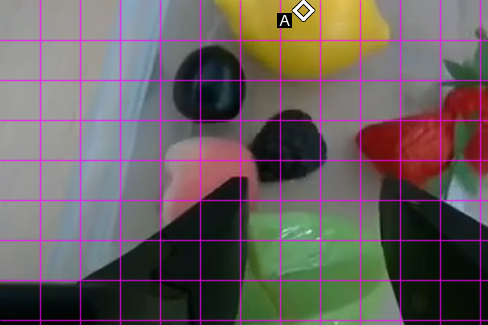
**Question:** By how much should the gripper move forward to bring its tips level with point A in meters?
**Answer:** 0.048

